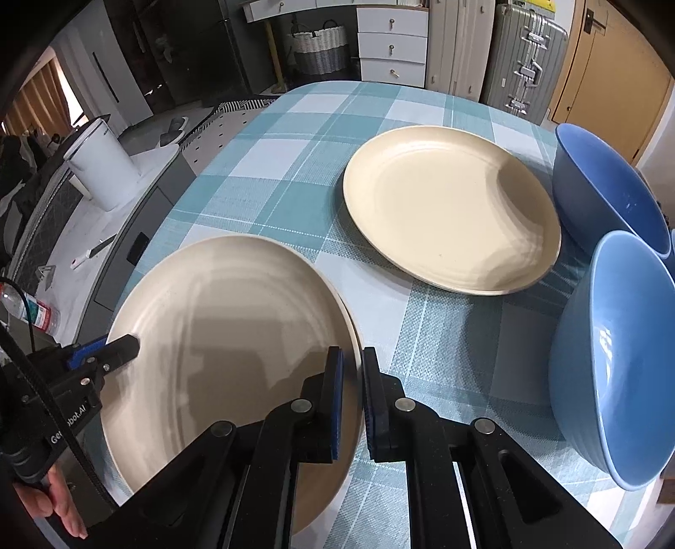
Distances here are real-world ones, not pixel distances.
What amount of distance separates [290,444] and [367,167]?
0.216m

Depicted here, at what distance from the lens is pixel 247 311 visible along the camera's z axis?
0.511 ft

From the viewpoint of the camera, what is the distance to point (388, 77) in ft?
3.234

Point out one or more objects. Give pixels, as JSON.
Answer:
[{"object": "bottle", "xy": [38, 313]}]

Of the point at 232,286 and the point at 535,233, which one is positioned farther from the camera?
the point at 535,233

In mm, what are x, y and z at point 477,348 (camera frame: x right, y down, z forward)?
(87, 38, 158)

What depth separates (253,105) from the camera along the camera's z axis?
1.196 m

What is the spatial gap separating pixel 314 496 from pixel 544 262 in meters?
0.217

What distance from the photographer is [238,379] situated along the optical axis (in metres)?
0.141

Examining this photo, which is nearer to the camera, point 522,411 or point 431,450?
point 431,450

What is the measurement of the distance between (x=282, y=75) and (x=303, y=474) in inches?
73.50

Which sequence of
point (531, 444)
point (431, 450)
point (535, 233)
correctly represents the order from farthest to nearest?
point (535, 233)
point (531, 444)
point (431, 450)

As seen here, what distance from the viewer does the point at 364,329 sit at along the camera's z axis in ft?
0.556

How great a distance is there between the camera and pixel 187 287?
163 mm

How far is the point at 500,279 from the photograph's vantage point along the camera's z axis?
17.1 centimetres

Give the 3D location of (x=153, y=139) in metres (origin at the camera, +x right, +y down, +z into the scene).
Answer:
(-1.438, -1.123, 1.239)

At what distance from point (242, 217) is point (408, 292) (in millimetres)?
162

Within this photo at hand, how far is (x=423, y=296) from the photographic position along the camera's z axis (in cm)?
17.6
